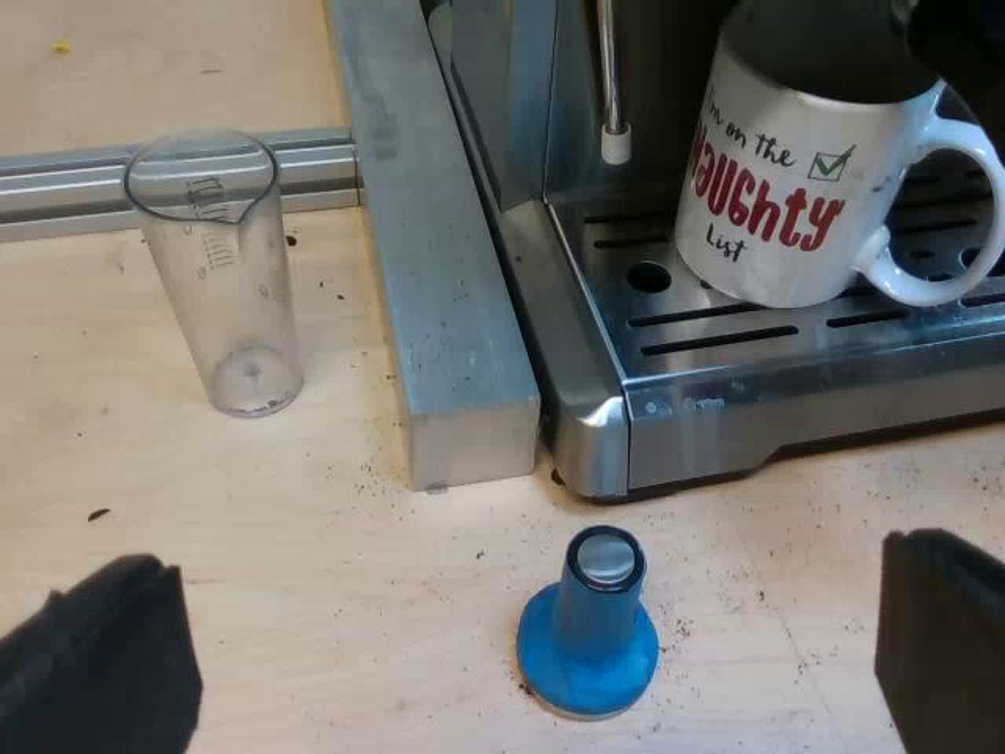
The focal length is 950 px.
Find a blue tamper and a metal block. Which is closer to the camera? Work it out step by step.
Blue tamper: at (592, 629), depth ≈ 30.5 cm
Metal block: at (424, 252), depth ≈ 40.1 cm
Depths: 30.5 < 40.1
Answer: blue tamper
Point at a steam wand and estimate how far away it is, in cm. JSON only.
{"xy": [613, 95], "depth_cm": 38.3}
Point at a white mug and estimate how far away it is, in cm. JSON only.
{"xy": [817, 197], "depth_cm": 34.2}
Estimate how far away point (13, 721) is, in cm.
8.4
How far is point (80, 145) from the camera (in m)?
0.512
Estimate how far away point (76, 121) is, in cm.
52.4
